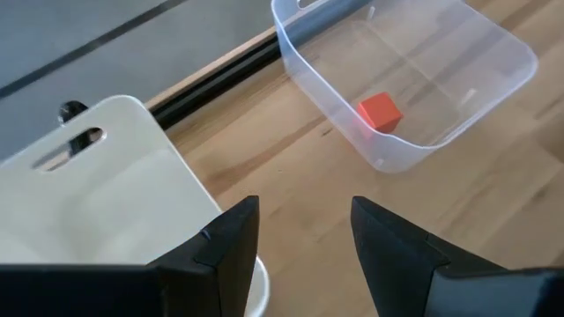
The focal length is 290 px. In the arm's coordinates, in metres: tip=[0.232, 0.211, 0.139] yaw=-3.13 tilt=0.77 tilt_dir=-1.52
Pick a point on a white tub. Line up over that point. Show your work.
White tub: at (97, 202)
Spot straight below the gripper: (304, 254)
Error right in the picture ≈ -0.195 m
Error up in the picture ≈ 0.047 m
Picture right, in the arm's axes = (cos(yaw), sin(yaw)) = (cos(-3.13), sin(-3.13)) = (-1.000, -0.012)
Picture up, in the arm's axes = (-sin(yaw), cos(yaw)) = (0.012, -1.000)
Move = error right × picture right + error up × picture up = -0.195 × (-1.000, -0.012) + 0.047 × (0.012, -1.000) = (0.196, -0.045) m
New position = tip + move = (0.232, 0.211) + (0.196, -0.045) = (0.428, 0.166) m
Length of the move = √(0.196² + (-0.045)²) = 0.201 m
Lined up before the move (within 0.02 m)? 0.201 ≥ 0.02, so no
